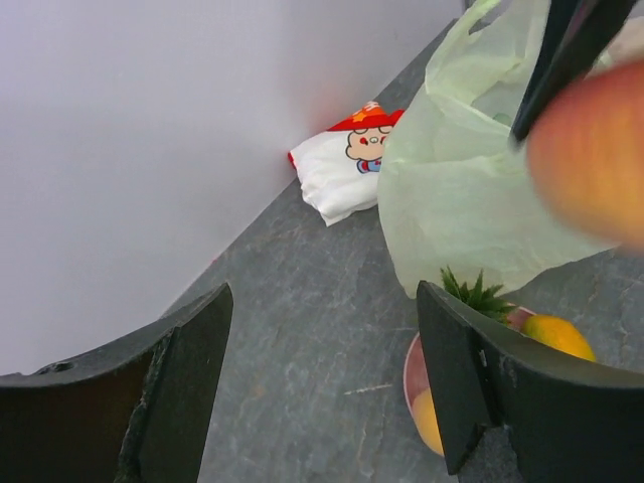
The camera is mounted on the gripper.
Query: Say the depth of the spot at (503, 97). Report lengths in metres. No need to be exact.
Result: 0.56
Query: Distance from camera to the spot at (406, 467): does it exceed 0.2 m? Answer yes or no.
Result: yes
Query: How much more distant from the viewpoint is the spot at (135, 53) than the spot at (600, 19) (metres)? No need to be exact.
Result: 0.37
Query: Calculate the distance from the spot at (296, 88) to the spot at (86, 287). Report lengths in metres. No need to be exact.
Result: 0.49
Query: Which is more close to camera, the spot at (537, 446) or the spot at (86, 287)?
Result: spot at (537, 446)
Query: the depth at the spot at (296, 88) (metres)? No need to be exact.
Result: 0.70
Query: Can you measure the spot at (503, 97) to the spot at (537, 446) (metres)? No need to be exact.
Result: 0.59
